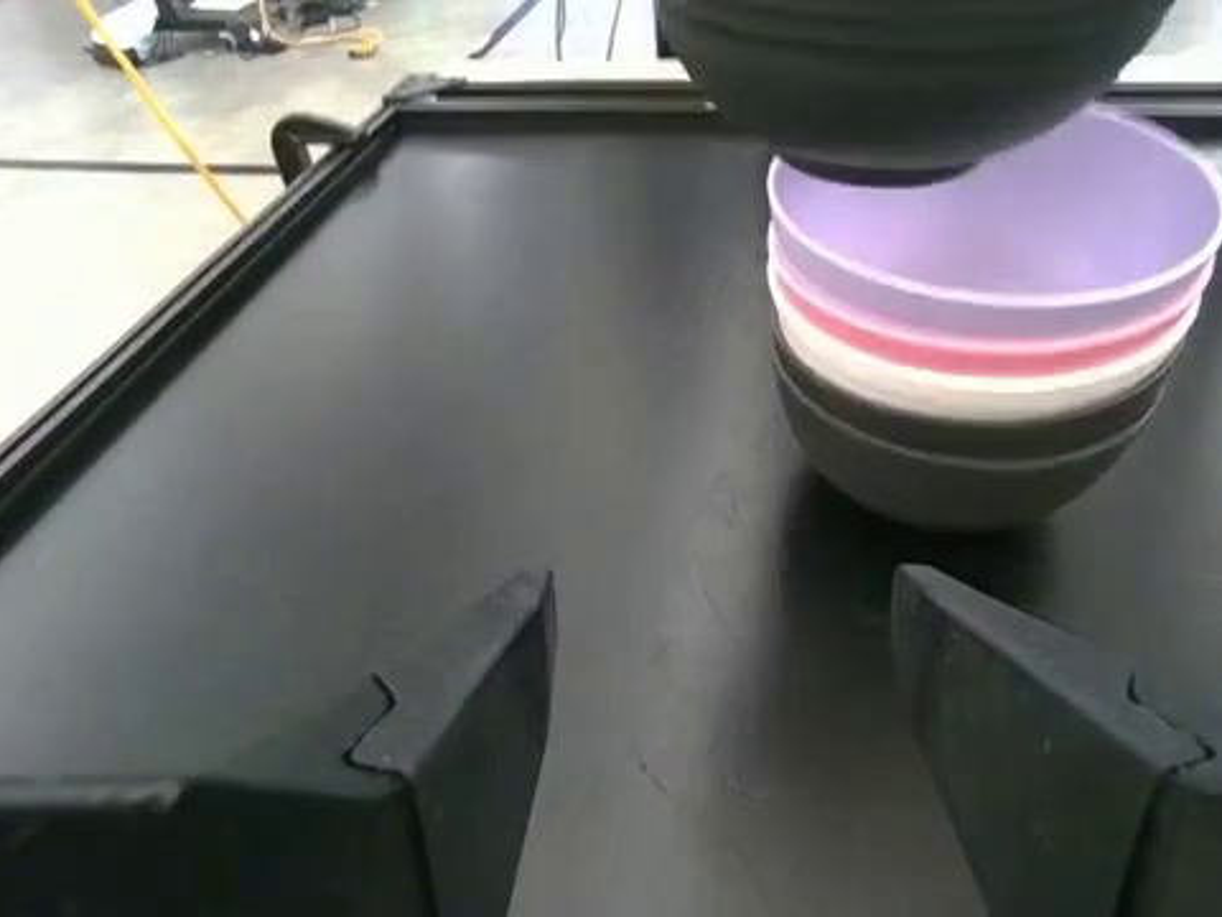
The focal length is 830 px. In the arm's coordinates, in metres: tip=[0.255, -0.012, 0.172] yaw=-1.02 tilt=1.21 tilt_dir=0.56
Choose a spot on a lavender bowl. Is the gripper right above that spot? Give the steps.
Lavender bowl: pixel (1050, 245)
Where the gripper would land: below the image
Offset right in the image ≈ 0.152 m
Offset up in the image ≈ 0.248 m
Image right, in the arm's axes = (cos(yaw), sin(yaw)) = (cos(-1.02), sin(-1.02)) = (0.523, -0.852)
Image up, in the arm's axes = (-sin(yaw), cos(yaw)) = (0.852, 0.523)
Move = offset right · image right + offset up · image up = 0.152 · (0.523, -0.852) + 0.248 · (0.852, 0.523) = (0.291, 0.000) m
Goal = tip + move = (0.255, -0.012) + (0.291, 0.000) = (0.546, -0.012) m
Length of the move = √(0.291² + 0.000²) = 0.291 m
Lined up (within 0.02 m)? 0.291 ≥ 0.02, so no
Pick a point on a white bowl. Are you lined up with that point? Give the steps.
White bowl: pixel (994, 398)
Where the gripper would land: below the image
Offset right in the image ≈ 0.096 m
Offset up in the image ≈ 0.141 m
Image right, in the arm's axes = (cos(yaw), sin(yaw)) = (cos(-1.02), sin(-1.02)) = (0.523, -0.852)
Image up, in the arm's axes = (-sin(yaw), cos(yaw)) = (0.852, 0.523)
Move = offset right · image right + offset up · image up = 0.096 · (0.523, -0.852) + 0.141 · (0.852, 0.523) = (0.170, -0.008) m
Goal = tip + move = (0.255, -0.012) + (0.170, -0.008) = (0.425, -0.020) m
Length of the move = √(0.170² + (-0.008)²) = 0.170 m
Lined up (within 0.02 m)? 0.170 ≥ 0.02, so no
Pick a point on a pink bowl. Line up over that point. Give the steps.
Pink bowl: pixel (933, 352)
Where the gripper would land: below the image
Offset right in the image ≈ 0.074 m
Offset up in the image ≈ 0.146 m
Image right, in the arm's axes = (cos(yaw), sin(yaw)) = (cos(-1.02), sin(-1.02)) = (0.523, -0.852)
Image up, in the arm's axes = (-sin(yaw), cos(yaw)) = (0.852, 0.523)
Move = offset right · image right + offset up · image up = 0.074 · (0.523, -0.852) + 0.146 · (0.852, 0.523) = (0.163, 0.013) m
Goal = tip + move = (0.255, -0.012) + (0.163, 0.013) = (0.418, 0.001) m
Length of the move = √(0.163² + 0.013²) = 0.164 m
Lined up before the move (within 0.02 m)? 0.164 ≥ 0.02, so no
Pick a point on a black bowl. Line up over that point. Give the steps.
Black bowl: pixel (869, 85)
Where the gripper would land: below the image
Offset right in the image ≈ 0.046 m
Offset up in the image ≈ 0.149 m
Image right, in the arm's axes = (cos(yaw), sin(yaw)) = (cos(-1.02), sin(-1.02)) = (0.523, -0.852)
Image up, in the arm's axes = (-sin(yaw), cos(yaw)) = (0.852, 0.523)
Move = offset right · image right + offset up · image up = 0.046 · (0.523, -0.852) + 0.149 · (0.852, 0.523) = (0.151, 0.039) m
Goal = tip + move = (0.255, -0.012) + (0.151, 0.039) = (0.406, 0.027) m
Length of the move = √(0.151² + 0.039²) = 0.156 m
Lined up before the move (within 0.02 m)? 0.156 ≥ 0.02, so no
